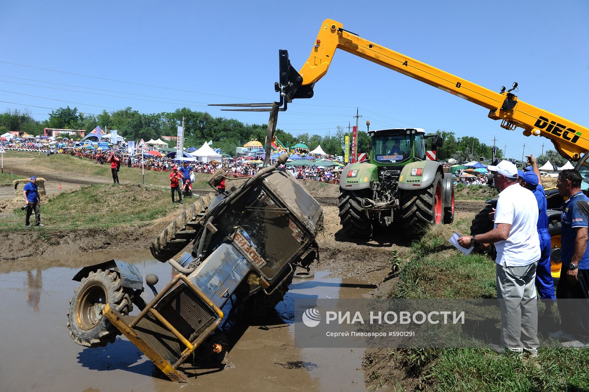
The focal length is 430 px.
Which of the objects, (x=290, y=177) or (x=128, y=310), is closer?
(x=128, y=310)

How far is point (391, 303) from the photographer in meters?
5.79

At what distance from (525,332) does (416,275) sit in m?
2.65

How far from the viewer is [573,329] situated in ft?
13.6

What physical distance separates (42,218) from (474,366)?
43.7 ft

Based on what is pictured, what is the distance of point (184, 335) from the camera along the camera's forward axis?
15.5 ft

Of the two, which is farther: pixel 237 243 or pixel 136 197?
pixel 136 197

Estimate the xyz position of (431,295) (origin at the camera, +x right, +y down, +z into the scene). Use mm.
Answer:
(1735, 1257, 5492)

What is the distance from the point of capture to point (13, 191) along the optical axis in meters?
21.8

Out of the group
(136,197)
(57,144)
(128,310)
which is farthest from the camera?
(57,144)

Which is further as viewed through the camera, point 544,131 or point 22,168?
point 22,168

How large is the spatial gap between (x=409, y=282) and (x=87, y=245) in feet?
27.7

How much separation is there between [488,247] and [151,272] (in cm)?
649

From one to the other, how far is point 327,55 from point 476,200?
45.4ft

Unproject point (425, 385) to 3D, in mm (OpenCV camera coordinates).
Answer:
(1101, 1601, 3664)

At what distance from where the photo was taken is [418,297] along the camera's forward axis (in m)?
5.43

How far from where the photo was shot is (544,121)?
785cm

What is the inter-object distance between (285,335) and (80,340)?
254 centimetres

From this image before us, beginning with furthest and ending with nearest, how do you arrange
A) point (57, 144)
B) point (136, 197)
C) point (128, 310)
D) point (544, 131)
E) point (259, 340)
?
1. point (57, 144)
2. point (136, 197)
3. point (544, 131)
4. point (259, 340)
5. point (128, 310)

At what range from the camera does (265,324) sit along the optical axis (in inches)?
248

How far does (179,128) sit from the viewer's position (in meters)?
29.7

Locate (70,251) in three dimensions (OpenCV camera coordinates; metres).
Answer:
(-5.52, 1.37, 10.70)

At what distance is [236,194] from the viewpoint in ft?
17.4
